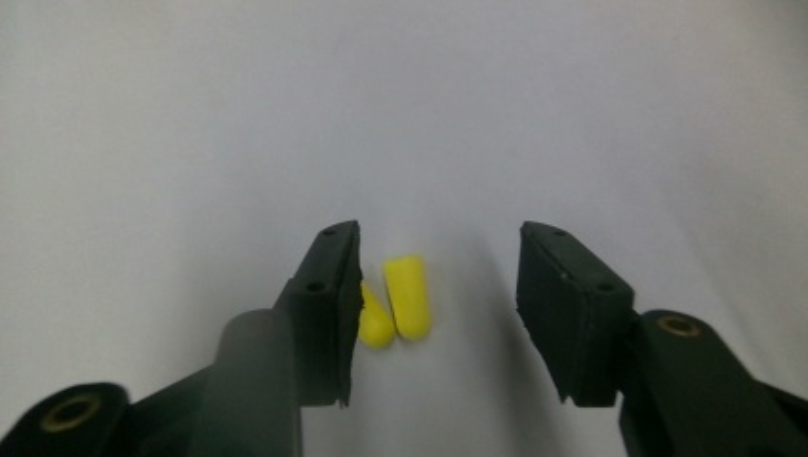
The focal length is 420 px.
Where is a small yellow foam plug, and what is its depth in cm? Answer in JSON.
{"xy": [404, 271], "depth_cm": 12.5}
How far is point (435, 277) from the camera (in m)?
0.134
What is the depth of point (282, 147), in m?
0.154
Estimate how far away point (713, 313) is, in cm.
12.2
